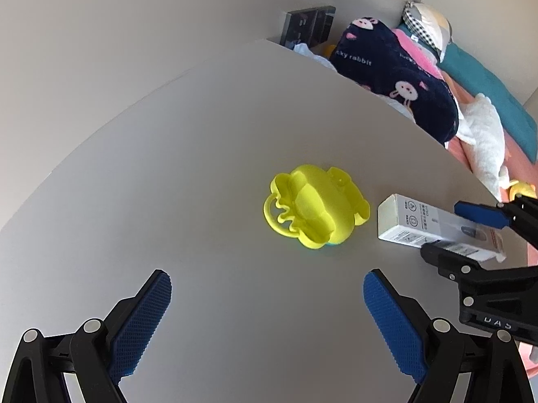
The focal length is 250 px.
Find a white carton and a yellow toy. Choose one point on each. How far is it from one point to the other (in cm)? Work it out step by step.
White carton: at (411, 222), depth: about 15.8 cm
Yellow toy: at (323, 205), depth: about 14.2 cm
Offset across the image: about 7.0 cm
Depth offset = 15.8 - 14.2 = 1.6 cm
Distance = sqrt(offset across the image^2 + depth offset^2) = sqrt(7.0^2 + 1.6^2) = 7.2 cm
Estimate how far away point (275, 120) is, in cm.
21.3
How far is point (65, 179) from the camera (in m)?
0.150
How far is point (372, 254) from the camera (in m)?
0.169
